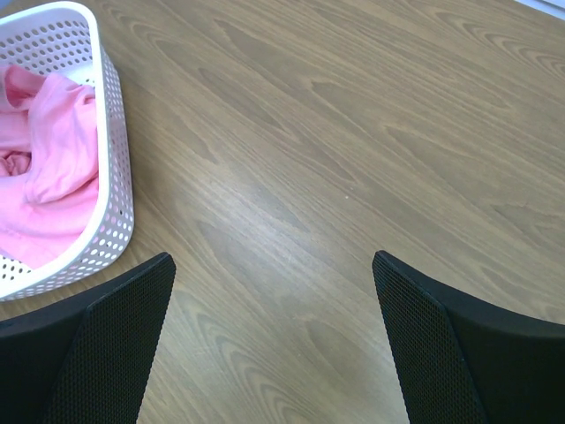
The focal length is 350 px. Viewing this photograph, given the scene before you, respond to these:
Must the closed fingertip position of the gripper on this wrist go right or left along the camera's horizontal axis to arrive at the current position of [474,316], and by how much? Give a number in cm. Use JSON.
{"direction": "right", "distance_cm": 4.8}

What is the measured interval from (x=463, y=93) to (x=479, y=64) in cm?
4.4

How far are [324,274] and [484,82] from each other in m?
0.28

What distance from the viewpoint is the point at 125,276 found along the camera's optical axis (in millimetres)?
115

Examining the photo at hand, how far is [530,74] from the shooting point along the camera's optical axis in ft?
1.23

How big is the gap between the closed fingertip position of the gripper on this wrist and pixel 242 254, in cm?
21.3

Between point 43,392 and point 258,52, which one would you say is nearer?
point 43,392

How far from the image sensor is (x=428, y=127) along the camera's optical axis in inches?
14.72

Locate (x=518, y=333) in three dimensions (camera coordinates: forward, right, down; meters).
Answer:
(0.061, 0.042, 0.021)

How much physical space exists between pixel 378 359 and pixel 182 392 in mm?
182

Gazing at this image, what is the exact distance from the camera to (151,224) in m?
0.39

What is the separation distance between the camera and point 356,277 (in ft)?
1.09

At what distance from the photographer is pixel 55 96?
39.4 centimetres

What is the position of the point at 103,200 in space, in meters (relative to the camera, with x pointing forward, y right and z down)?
(0.305, -0.159, -0.013)

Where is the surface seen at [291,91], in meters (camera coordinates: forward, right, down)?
(0.421, 0.009, -0.149)

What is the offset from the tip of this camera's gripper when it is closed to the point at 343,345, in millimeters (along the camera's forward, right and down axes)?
(163, 59, 98)

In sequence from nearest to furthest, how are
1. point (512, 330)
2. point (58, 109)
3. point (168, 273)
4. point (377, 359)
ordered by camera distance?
point (512, 330), point (168, 273), point (377, 359), point (58, 109)

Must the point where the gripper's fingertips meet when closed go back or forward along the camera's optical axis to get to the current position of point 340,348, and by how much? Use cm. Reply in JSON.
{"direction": "forward", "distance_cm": 16.3}

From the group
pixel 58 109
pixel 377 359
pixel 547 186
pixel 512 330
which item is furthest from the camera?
pixel 58 109

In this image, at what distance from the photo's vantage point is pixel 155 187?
40.5cm

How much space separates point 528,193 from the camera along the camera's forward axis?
1.090 feet

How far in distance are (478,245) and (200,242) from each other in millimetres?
274

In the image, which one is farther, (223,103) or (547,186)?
(223,103)

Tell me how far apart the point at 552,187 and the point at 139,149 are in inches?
17.66

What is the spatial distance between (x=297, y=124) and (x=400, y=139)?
0.12 meters

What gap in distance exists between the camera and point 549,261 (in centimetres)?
30.8

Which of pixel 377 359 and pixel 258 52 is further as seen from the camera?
pixel 258 52
